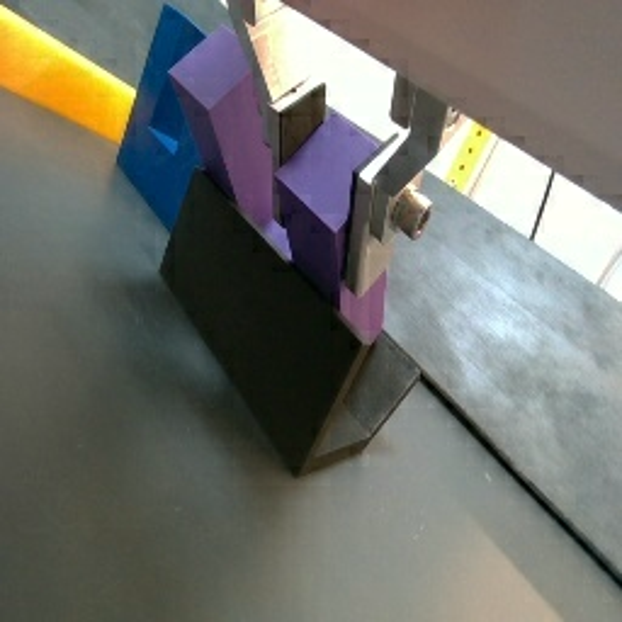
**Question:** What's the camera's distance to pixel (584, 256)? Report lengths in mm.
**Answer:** about 540 mm

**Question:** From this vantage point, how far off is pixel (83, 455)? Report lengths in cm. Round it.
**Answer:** about 10 cm

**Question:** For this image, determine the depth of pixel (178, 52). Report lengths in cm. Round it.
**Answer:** about 28 cm

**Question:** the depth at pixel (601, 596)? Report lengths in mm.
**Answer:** about 234 mm

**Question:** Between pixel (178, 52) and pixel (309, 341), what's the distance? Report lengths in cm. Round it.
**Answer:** about 22 cm

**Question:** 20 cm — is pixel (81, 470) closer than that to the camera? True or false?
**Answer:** true

